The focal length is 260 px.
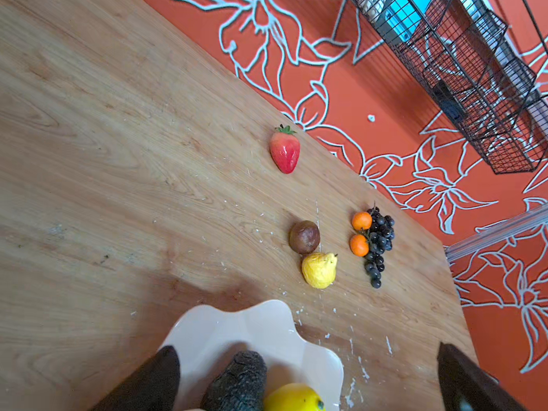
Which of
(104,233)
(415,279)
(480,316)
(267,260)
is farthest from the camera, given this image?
(480,316)

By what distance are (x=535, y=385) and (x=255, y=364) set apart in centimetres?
76.7

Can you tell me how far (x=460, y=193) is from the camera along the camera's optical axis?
70.7 centimetres

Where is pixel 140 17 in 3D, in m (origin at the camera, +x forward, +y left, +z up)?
(0.508, 0.233, 0.313)

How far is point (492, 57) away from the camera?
461 mm

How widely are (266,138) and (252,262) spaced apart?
0.266m

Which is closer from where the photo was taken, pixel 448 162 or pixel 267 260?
pixel 267 260

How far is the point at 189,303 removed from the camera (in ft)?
1.038

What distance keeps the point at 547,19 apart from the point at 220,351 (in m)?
0.714

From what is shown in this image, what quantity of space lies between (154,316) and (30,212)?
0.146 meters

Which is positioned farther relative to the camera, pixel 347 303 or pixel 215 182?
pixel 347 303

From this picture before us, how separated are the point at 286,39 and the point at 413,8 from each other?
264 millimetres

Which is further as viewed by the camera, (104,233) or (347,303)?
(347,303)

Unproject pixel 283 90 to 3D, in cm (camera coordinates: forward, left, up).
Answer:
(60.3, -2.5, 24.3)

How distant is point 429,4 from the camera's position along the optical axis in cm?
34.6

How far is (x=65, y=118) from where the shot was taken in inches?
13.54

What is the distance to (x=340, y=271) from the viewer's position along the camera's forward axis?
486 millimetres

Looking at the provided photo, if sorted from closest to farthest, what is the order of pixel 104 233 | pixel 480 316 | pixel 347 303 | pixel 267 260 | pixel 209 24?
1. pixel 104 233
2. pixel 267 260
3. pixel 347 303
4. pixel 209 24
5. pixel 480 316

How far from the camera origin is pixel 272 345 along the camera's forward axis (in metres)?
0.308

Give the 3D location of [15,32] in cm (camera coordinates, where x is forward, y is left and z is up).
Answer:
(36.3, 30.7, 19.3)

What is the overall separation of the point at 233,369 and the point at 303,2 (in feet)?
1.814

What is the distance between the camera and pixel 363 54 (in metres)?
0.523

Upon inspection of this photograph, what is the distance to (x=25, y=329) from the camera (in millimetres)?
241
